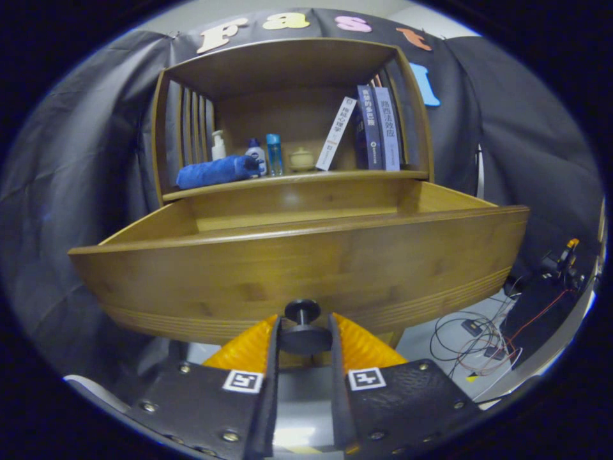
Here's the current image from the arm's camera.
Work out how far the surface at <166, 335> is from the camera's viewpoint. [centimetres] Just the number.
14.2

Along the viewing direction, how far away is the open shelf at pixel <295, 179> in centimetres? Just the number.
34.7

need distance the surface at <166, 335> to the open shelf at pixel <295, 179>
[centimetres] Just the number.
31.8

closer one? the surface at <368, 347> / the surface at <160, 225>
surface at <368, 347>

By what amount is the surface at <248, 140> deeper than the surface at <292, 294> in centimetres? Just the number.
50.0

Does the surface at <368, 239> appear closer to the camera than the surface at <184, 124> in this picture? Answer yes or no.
Yes

